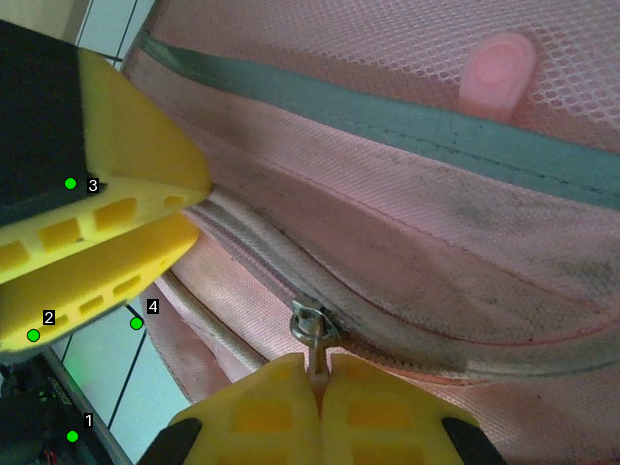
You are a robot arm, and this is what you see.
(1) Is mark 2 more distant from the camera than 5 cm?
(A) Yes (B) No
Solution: A
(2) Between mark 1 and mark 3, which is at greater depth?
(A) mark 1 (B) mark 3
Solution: A
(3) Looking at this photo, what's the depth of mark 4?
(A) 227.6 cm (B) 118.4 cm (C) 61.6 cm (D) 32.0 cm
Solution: D
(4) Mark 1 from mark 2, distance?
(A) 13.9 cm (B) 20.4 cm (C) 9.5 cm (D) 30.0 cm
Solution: D
